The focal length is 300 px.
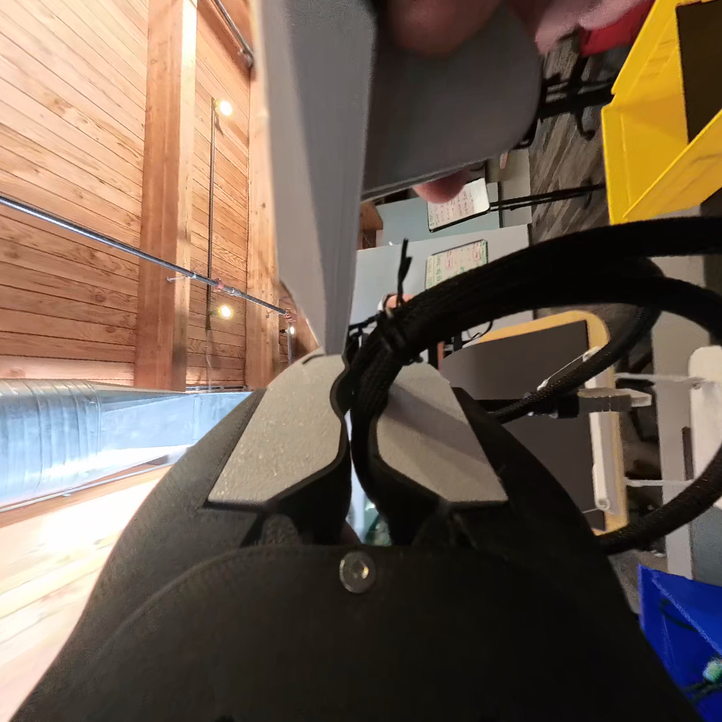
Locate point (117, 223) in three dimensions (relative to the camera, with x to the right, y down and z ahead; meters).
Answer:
(-1.811, -1.024, 2.250)

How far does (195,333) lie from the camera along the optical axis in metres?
2.896

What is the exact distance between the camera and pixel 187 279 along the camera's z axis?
7.775 ft

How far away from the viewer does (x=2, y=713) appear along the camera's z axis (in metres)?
1.629

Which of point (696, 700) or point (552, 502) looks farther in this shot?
point (696, 700)

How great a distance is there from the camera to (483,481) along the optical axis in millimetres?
67

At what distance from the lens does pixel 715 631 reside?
33.4 cm

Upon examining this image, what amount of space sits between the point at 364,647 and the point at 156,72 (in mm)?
3808

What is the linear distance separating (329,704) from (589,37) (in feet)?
9.974

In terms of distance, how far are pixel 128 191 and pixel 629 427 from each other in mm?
4050

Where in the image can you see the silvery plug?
[590, 354]

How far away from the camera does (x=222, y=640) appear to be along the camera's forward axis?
0.042 meters

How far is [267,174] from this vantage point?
11.789 ft

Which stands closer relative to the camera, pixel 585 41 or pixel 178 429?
pixel 178 429

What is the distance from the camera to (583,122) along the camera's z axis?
2.636 meters

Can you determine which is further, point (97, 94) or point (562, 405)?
point (97, 94)

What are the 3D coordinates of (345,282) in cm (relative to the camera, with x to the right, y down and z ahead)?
(-0.3, -1.7, 6.6)

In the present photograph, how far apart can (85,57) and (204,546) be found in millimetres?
3500
